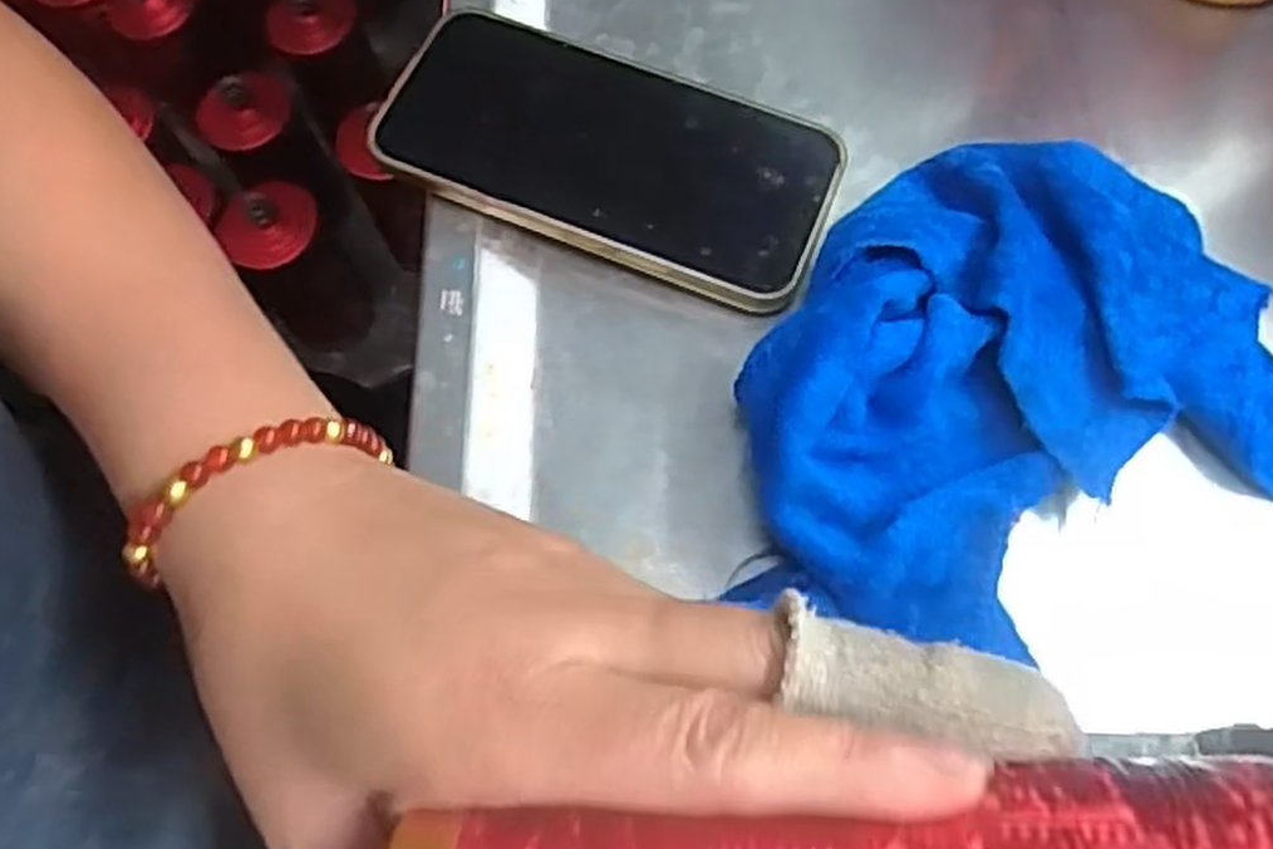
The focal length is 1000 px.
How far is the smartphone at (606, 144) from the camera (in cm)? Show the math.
Edge pixels: (394, 83), (824, 231)
True size across the line of sight: about 16.2 cm
Size in pixels = sqrt((824 - 394)^2 + (231 - 83)^2) = 455 px
Depth = focal length * true size / size in pixels = 1000 * 16.2 / 455 = 35.6 cm
